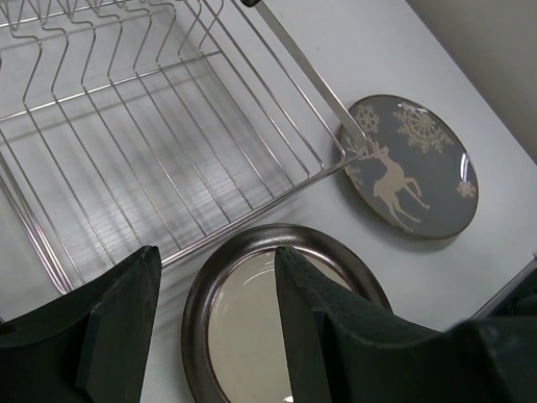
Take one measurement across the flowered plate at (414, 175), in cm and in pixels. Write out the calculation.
Physical size ≈ 21.6 cm
Edge pixels: (350, 108), (467, 225)
Apparent size = √((467 − 350)² + (225 − 108)²) = 165 px
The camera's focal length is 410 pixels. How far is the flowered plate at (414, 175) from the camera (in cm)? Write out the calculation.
Distance from the camera = focal length × physical size ÷ apparent size = 410 × 21.6 ÷ 165 = 53.7 cm
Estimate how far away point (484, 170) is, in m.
0.601
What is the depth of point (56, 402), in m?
0.065
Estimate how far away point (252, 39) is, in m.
0.557
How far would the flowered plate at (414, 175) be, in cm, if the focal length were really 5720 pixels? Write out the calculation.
Distance from the camera = focal length × physical size ÷ apparent size = 5720 × 21.6 ÷ 165 = 748.8 cm
